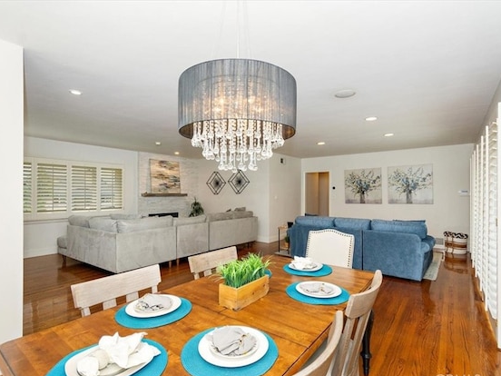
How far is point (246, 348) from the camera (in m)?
0.97
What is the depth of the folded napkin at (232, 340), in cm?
102.5
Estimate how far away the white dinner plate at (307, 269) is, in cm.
212.1
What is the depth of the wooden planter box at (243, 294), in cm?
141.7
